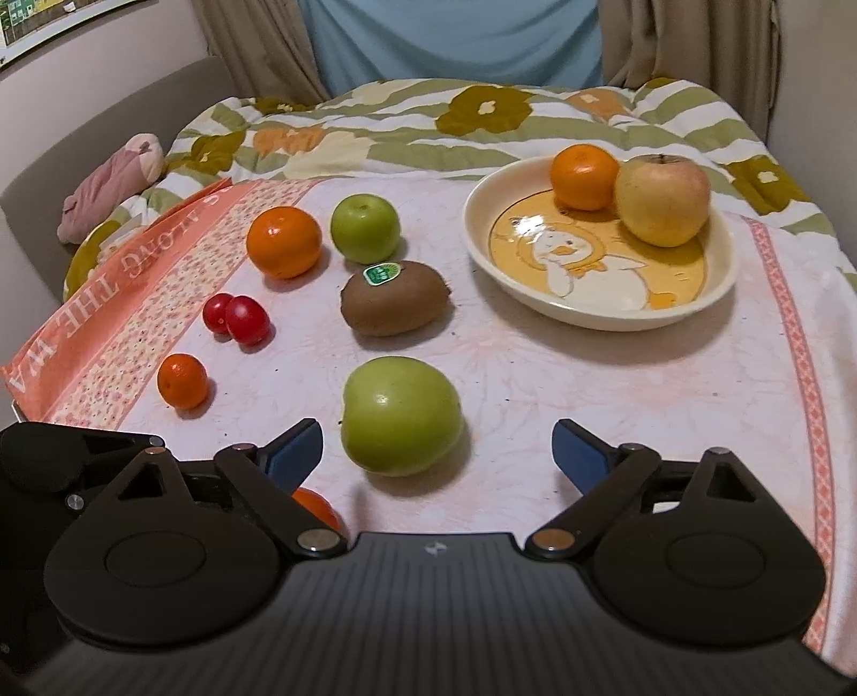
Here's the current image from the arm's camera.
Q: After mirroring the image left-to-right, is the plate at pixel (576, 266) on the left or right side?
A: left
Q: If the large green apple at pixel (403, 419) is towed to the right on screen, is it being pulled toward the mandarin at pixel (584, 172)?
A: yes
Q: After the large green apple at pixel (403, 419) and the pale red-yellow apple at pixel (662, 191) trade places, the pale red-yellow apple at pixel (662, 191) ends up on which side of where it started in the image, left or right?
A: left
